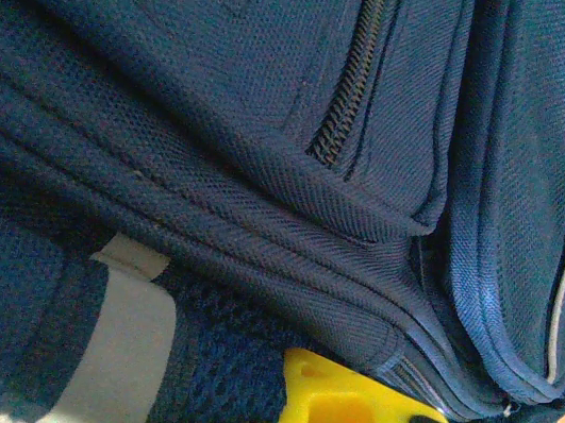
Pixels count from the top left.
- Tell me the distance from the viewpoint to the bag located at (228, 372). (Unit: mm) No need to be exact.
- Roughly 63mm
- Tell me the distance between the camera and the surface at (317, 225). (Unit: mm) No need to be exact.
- Roughly 87mm
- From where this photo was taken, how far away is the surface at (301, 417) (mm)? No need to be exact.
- Roughly 64mm
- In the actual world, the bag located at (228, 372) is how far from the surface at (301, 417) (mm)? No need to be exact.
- Roughly 13mm
